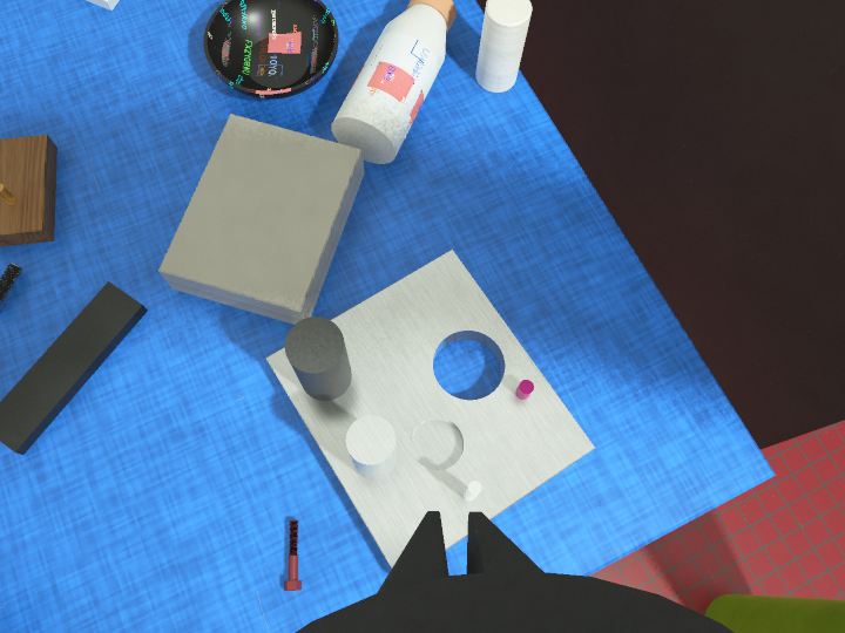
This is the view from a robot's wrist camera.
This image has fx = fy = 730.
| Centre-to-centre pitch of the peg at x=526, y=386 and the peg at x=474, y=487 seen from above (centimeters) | 6.1 cm |
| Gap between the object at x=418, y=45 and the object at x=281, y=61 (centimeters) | 1.9 cm |
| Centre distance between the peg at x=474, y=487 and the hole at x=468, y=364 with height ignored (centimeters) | 6.9 cm |
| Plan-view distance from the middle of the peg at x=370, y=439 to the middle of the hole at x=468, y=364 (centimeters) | 7.1 cm |
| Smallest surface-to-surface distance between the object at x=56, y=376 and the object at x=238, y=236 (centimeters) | 1.8 cm |
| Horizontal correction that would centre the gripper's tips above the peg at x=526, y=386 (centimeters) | 10.4 cm |
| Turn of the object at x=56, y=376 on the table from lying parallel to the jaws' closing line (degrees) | 57° |
